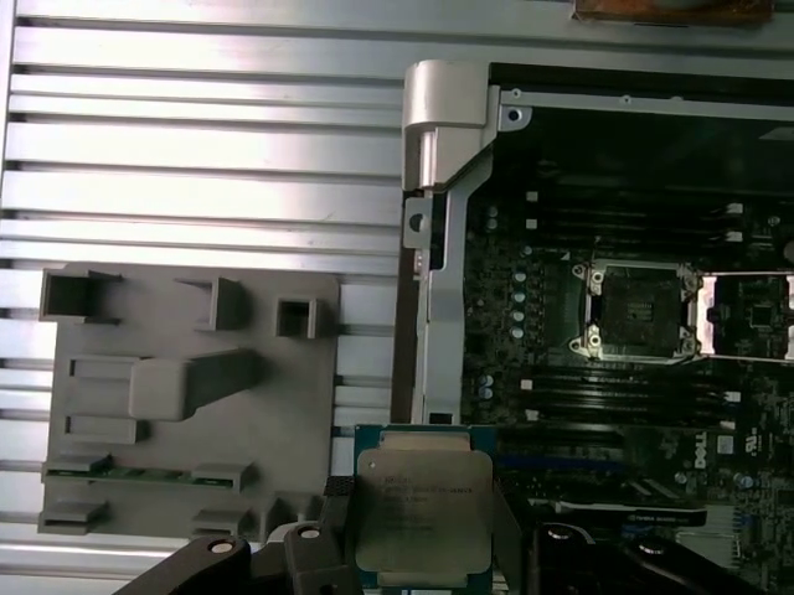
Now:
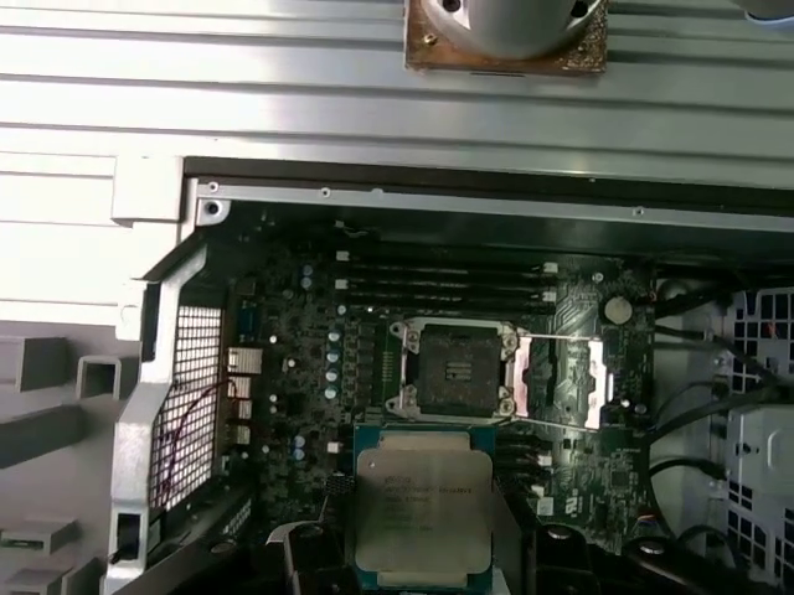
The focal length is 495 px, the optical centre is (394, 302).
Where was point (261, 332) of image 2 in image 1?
hidden
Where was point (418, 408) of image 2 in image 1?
[600, 348]
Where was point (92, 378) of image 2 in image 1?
[283, 317]
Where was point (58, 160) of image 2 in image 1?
[227, 108]
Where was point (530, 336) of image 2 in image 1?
[715, 275]
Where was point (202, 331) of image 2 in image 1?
hidden
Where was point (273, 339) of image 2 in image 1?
hidden
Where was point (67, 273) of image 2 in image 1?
[237, 219]
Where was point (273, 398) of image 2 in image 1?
hidden
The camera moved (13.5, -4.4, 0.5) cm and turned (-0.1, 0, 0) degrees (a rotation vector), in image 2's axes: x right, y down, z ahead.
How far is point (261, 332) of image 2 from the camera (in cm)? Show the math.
In image 1: hidden, so can't triangulate
Estimated depth ≈ 36.0 cm
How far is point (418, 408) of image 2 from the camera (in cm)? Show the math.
In image 1: (600, 348)
Lens distortion: small
Without the rotation = (600, 348) rotated by (0.1, 0, 0) degrees = (600, 347)
Disparity in x = 600 - 418 = 182 px
Pixels from centre = 600 - 394 = 206 px
Depth = (focal length * move right - pixels from centre * move ahead) / disparity = (495 * 13.5 - 206 * 0.5) / 182 = (6682.5 - 103) / 182 = 6579.5 / 182 = 36.2 cm
